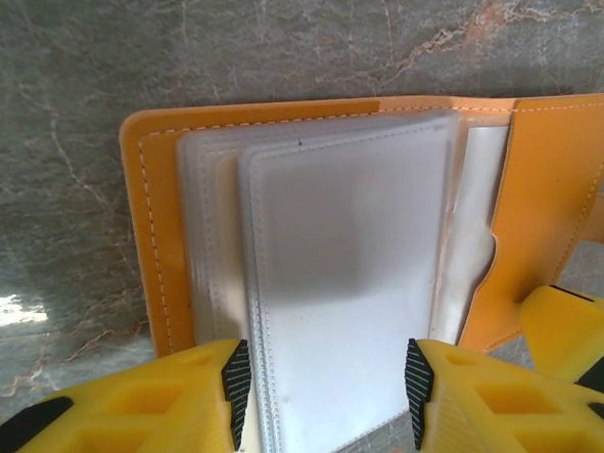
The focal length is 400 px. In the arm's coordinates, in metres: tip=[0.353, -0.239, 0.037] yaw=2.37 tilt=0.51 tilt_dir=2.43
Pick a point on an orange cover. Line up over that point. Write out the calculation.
Orange cover: pixel (552, 188)
Going straight down, the gripper lands at: (307, 331)
Error right in the picture ≈ 0.095 m
Error up in the picture ≈ 0.018 m
Picture right, in the arm's axes = (cos(yaw), sin(yaw)) = (cos(2.37), sin(2.37)) = (-0.717, 0.697)
Picture up, in the arm's axes = (-sin(yaw), cos(yaw)) = (-0.697, -0.717)
Move = error right * picture right + error up * picture up = 0.095 * (-0.717, 0.697) + 0.018 * (-0.697, -0.717) = (-0.081, 0.053) m
New position = tip + move = (0.353, -0.239) + (-0.081, 0.053) = (0.272, -0.186) m
Length of the move = sqrt((-0.081)^2 + 0.053^2) = 0.097 m
Lined up to begin with (within 0.02 m)? 0.097 >= 0.02, so no
